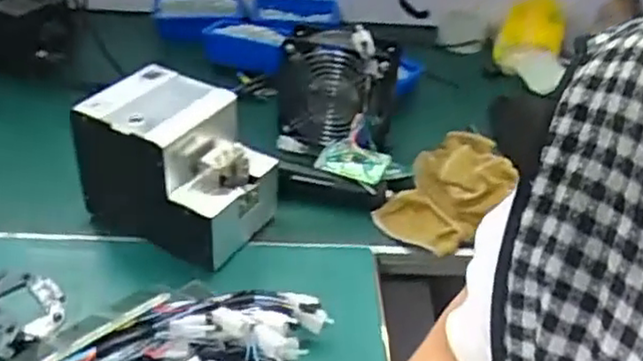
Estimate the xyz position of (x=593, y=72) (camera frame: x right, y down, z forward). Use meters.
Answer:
(0.113, -0.045, 0.286)

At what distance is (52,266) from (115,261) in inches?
2.52

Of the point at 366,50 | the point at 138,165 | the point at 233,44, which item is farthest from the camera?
the point at 233,44

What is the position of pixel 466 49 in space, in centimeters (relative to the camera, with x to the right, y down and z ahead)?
(25.0, -22.5, 119.0)

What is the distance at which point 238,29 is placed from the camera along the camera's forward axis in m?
1.074

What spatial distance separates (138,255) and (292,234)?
0.171 meters

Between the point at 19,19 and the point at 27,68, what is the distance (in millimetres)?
74

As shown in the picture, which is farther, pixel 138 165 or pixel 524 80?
pixel 524 80

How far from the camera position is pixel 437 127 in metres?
1.037

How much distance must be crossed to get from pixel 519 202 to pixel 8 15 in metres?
0.953

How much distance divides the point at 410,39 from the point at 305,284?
24.44 inches

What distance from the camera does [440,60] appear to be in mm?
1131

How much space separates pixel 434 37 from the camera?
121.8cm

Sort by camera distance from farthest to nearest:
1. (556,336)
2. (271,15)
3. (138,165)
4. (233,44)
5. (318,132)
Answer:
1. (271,15)
2. (233,44)
3. (318,132)
4. (138,165)
5. (556,336)

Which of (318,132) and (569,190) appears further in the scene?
(318,132)

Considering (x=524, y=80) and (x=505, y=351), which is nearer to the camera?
(x=505, y=351)

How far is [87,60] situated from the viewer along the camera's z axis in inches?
38.35

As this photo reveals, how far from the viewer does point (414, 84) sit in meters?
0.997

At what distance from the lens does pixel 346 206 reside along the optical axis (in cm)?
82.7

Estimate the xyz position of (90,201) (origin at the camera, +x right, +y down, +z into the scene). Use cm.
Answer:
(-26.0, 2.3, 77.8)

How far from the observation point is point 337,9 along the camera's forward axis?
1224 mm

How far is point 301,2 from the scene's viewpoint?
120.0cm

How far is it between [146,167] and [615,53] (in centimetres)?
50.4
